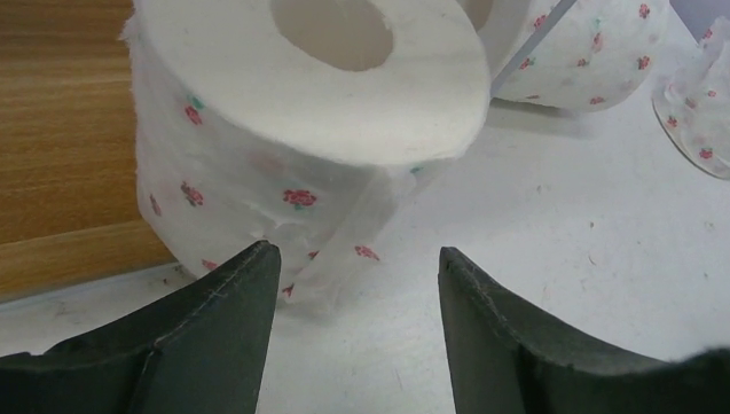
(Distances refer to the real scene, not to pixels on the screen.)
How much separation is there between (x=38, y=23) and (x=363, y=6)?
0.589 feet

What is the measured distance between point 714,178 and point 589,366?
1.537 ft

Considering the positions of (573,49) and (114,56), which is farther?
(573,49)

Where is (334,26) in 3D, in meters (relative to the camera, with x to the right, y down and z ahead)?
(-0.010, -0.061, 0.168)

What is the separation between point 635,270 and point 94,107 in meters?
0.345

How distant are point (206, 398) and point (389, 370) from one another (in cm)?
16.5

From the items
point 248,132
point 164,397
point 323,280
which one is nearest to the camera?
point 164,397

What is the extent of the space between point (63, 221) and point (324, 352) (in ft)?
0.413

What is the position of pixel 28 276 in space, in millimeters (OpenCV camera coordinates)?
(-130, 27, 192)

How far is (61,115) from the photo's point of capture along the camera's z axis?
0.225 metres

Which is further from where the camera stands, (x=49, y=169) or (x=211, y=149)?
(x=49, y=169)

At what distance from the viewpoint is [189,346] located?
80mm

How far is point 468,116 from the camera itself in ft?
0.498

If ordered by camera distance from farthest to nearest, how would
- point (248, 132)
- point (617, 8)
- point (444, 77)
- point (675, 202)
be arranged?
point (675, 202), point (617, 8), point (444, 77), point (248, 132)

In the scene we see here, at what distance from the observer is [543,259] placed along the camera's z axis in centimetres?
31.2

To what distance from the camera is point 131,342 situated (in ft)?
0.249

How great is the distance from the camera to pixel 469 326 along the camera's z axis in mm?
98

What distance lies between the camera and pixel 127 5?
0.267 metres

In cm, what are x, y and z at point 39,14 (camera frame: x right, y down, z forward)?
(-16.1, -9.5, 24.4)

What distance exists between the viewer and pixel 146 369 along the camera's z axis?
0.066 metres

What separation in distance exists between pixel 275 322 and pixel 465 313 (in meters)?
0.149

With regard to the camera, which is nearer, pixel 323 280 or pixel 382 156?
pixel 382 156

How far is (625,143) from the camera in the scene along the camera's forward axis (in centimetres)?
40.5
